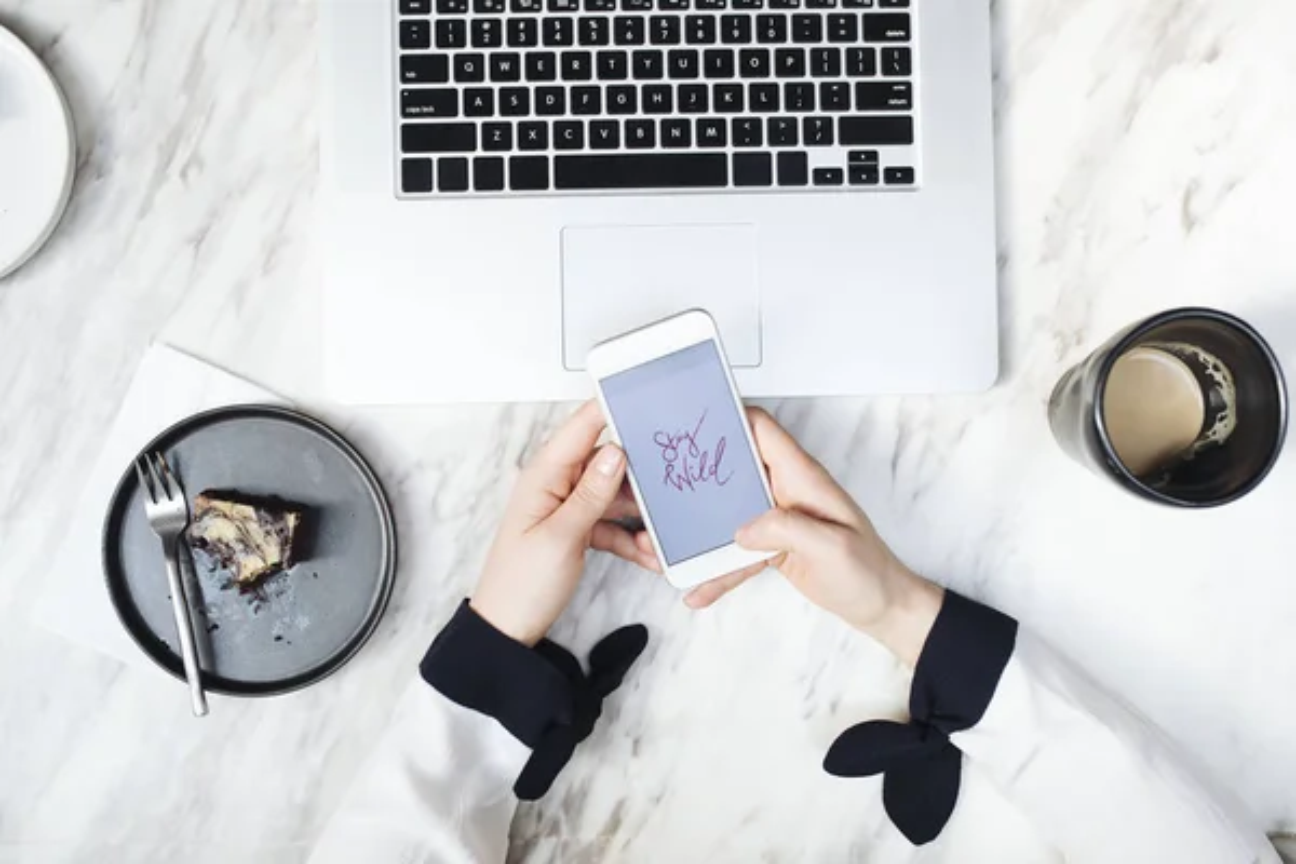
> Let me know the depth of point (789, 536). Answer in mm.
Approximately 844 millimeters
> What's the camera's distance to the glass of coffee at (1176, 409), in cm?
Approximately 87.3 centimeters
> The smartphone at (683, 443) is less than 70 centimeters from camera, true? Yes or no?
No
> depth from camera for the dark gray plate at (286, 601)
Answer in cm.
Approximately 89.9 centimeters
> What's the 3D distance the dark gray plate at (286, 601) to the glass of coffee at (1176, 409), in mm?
Approximately 473 millimeters
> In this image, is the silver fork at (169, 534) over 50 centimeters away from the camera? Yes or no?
Yes
